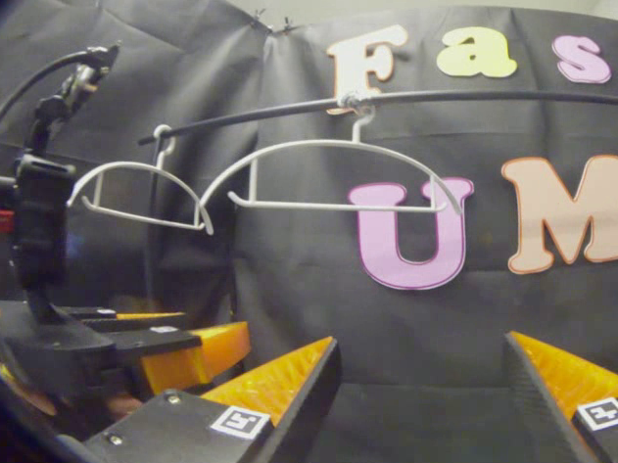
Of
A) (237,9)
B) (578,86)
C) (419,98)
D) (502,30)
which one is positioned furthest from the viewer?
(237,9)

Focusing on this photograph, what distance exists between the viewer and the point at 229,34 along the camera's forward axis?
31.72 inches

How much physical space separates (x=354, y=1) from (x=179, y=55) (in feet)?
2.490

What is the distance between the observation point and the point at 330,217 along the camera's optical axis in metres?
0.777

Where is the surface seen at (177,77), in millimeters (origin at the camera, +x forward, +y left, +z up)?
(666, 376, 414)

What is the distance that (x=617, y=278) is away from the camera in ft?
1.500

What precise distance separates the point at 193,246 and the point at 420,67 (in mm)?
830

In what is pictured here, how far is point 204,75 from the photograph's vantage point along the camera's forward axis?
734 mm

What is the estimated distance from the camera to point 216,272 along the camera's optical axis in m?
0.800

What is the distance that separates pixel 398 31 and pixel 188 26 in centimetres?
65.1

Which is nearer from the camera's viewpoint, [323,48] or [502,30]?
[502,30]

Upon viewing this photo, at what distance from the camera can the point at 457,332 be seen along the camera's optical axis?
616 mm

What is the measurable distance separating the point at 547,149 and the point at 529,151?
52 mm

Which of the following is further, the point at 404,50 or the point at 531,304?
the point at 404,50

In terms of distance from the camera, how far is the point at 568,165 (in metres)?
0.535

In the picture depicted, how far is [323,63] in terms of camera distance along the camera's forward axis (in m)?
0.876

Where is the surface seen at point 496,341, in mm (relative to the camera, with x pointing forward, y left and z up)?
(576, -397, -296)

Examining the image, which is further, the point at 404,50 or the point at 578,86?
the point at 404,50

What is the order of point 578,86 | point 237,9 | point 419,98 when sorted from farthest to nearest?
point 237,9, point 578,86, point 419,98

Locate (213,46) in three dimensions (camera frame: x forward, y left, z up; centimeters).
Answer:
(75.1, 34.1, 58.6)

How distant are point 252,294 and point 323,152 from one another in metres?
0.468

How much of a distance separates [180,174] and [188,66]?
1.058ft

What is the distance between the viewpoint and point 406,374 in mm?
646
